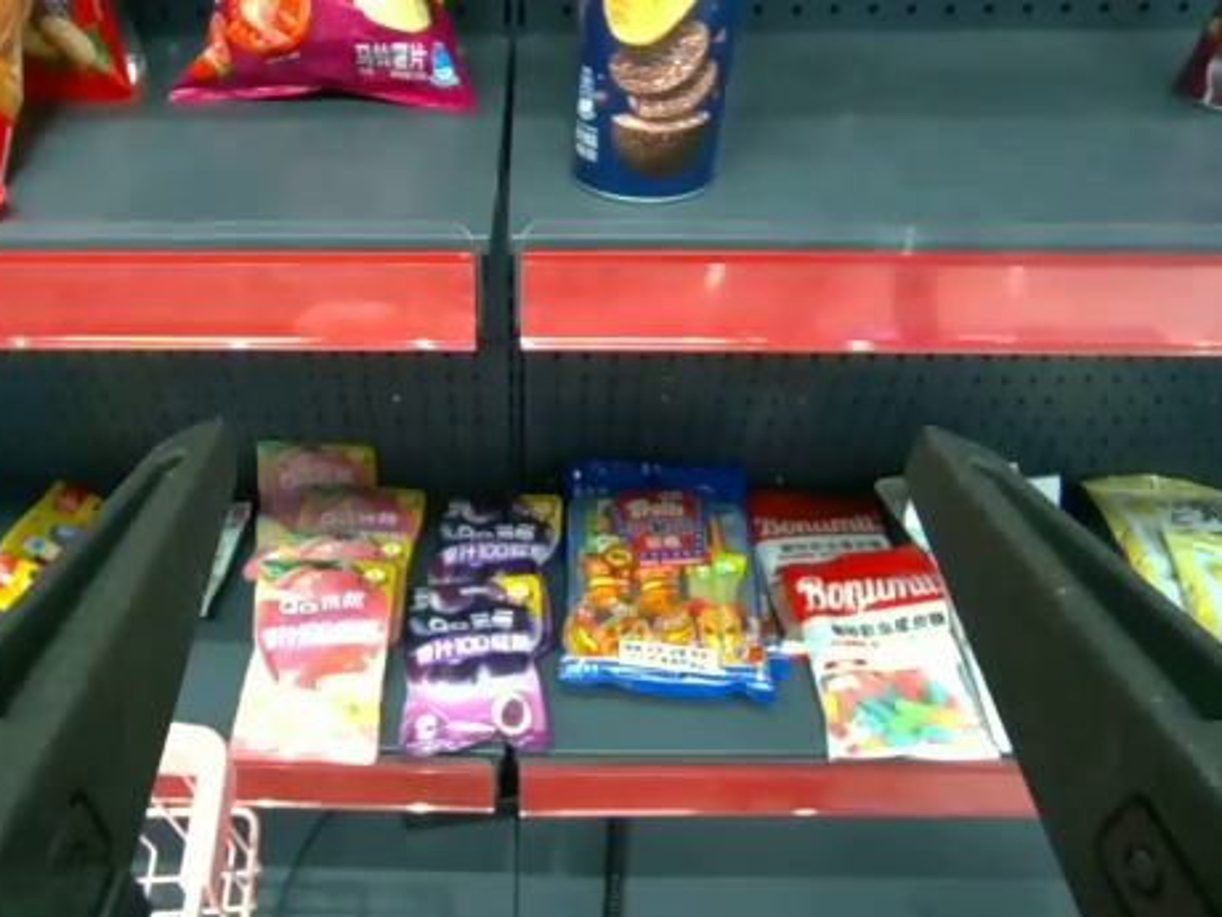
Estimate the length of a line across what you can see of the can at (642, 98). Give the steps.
Actual size ≈ 6.1 cm
Edges: (576, 96), (722, 102)
Size in the image = sqrt((722 - 576)^2 + (102 - 96)^2) = 146 px
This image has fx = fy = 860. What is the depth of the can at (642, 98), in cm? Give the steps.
Depth = focal length * actual size / size in the image = 860 * 6.1 / 146 = 35.9 cm
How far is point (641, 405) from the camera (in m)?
0.765
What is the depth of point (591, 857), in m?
0.956
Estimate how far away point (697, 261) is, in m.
0.344
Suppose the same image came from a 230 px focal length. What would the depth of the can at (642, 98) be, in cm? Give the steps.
Depth = focal length * actual size / size in the image = 230 * 6.1 / 146 = 9.6 cm
